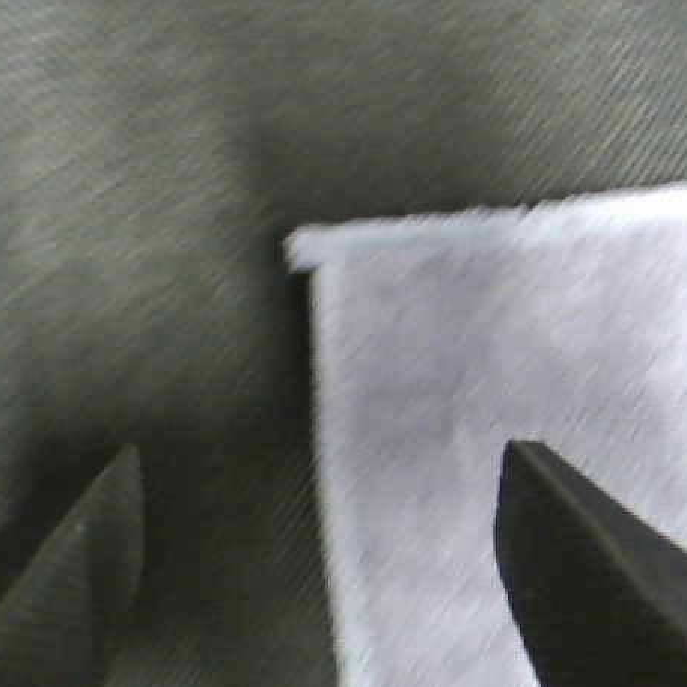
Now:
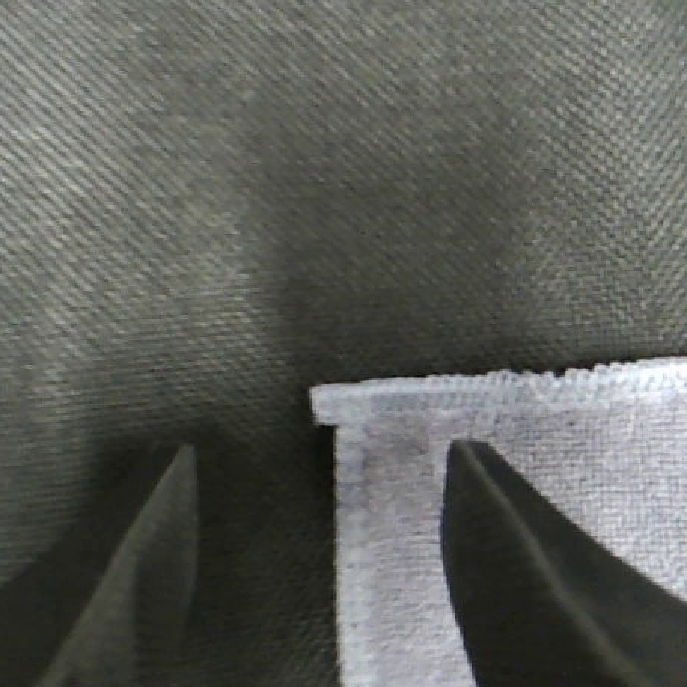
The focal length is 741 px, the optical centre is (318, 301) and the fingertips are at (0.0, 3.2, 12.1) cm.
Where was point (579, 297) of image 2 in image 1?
[548, 134]
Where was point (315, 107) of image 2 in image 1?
out of view
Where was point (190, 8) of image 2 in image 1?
out of view
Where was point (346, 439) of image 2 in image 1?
[320, 287]
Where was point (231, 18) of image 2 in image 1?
out of view
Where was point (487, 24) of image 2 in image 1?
out of view
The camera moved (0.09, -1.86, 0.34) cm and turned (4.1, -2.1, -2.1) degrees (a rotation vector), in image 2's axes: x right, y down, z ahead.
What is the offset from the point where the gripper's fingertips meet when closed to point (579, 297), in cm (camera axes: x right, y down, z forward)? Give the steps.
In image 1: (548, 134)
Lens distortion: small
Corrected for the turn = (548, 134) rotated by (-4.1, 2.1, 2.1) degrees = (580, 196)
Parallax in y = 196 - 297 = -101 px
Pixels from centre = 196 - 301 = -105 px
Depth = (focal length · move down - pixels from centre · move ahead) / parallax = (741 · (-1.86) - (-105) · 0.34) / (-101) = (-1378.26 - (-35.7)) / (-101) = -1342.56 / (-101) = 13.3 cm
Right of the camera = (x - centre x) · depth / focal length = (579 - 318) · 13.3 / 741 = 4.7 cm
Down from the camera = (y - centre y) · depth / focal length = (297 - 301) · 13.3 / 741 = -0.1 cm
Offset = (right, down, depth) - fingertips = (4.7, -0.1, 13.3) - (0.0, 3.2, 12.1) = (4.7, -3.3, 1.2) cm
Between the fingers? no
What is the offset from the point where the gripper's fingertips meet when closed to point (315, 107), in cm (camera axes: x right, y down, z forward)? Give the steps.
In image 1: out of view, so can't triangulate
Estimated depth ≈ 13.7 cm
Right of the camera = (x - centre x) · depth / focal length = (315 - 318) · 13.7 / 741 = -0.1 cm
Down from the camera = (y - centre y) · depth / focal length = (107 - 301) · 13.7 / 741 = -3.6 cm
Offset = (right, down, depth) - fingertips = (-0.1, -3.6, 13.7) - (0.0, 3.2, 12.1) = (-0.1, -6.8, 1.6) cm
Between the fingers? no
